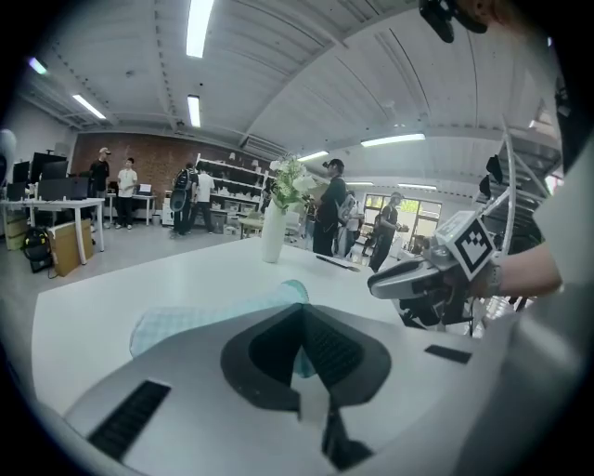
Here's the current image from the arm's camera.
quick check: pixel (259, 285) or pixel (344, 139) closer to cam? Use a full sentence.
Comparing how far pixel (259, 285) and pixel (344, 139) are from the camera, the nearer is pixel (259, 285).
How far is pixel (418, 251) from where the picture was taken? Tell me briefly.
Pixel (418, 251) is at a depth of 446cm.
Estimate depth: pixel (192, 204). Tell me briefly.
The depth at pixel (192, 204) is 266cm.
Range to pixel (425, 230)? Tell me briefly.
In camera coordinates, pixel (425, 230) has a depth of 428cm.
